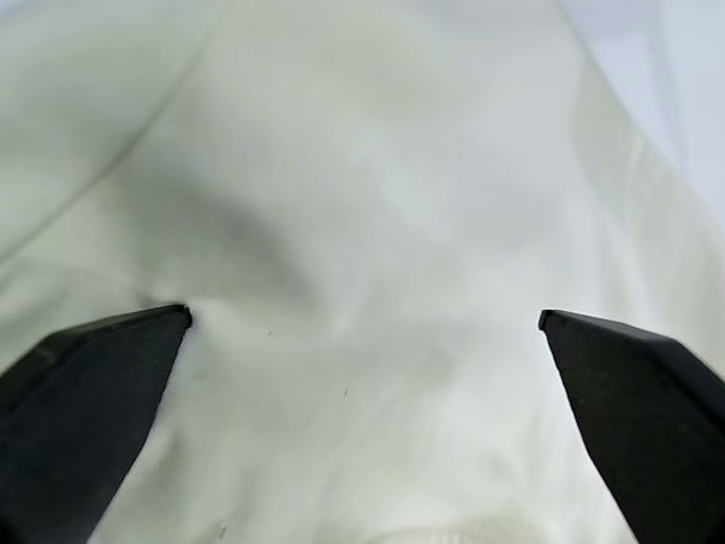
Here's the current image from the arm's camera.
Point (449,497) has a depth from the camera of 4.7 in.
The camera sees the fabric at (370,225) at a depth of 4.4 in.
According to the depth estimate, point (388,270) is 4.5 in from the camera.
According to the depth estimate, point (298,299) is 4.1 in from the camera.
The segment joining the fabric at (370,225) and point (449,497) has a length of 3.8 in.
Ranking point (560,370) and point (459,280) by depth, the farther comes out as point (459,280).
